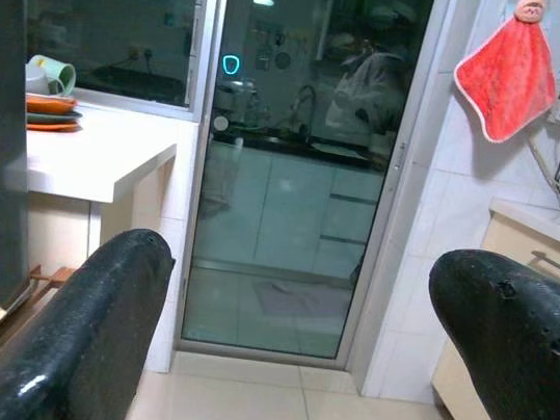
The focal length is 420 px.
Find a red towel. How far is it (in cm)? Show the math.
Pixel: (507, 66)
Edges: (487, 40), (552, 103)
Size in the image = sqrt((552 - 487)**2 + (103 - 40)**2) = 91 px
Actual size ~ 22.8 cm
Depth = focal length * actual size / size in the image = 420 * 22.8 / 91 = 105.2 cm
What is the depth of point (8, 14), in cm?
41.9
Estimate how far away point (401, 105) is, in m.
1.25
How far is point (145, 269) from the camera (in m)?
0.09
